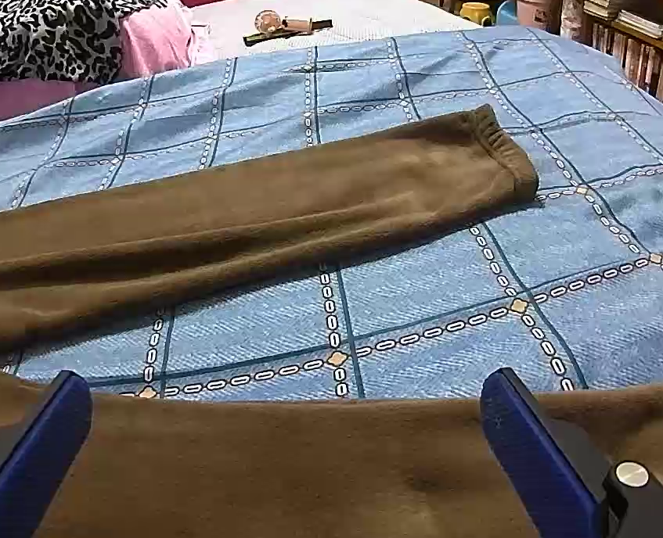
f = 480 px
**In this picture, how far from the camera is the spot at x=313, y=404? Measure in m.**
0.252 meters

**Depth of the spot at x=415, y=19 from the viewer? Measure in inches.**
63.1 inches

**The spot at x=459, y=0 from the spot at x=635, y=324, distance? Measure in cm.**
341.6 centimeters

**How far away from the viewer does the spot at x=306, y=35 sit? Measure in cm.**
149.9 centimeters

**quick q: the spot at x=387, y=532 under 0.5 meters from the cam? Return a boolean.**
true

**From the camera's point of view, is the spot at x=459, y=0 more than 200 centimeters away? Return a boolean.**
true

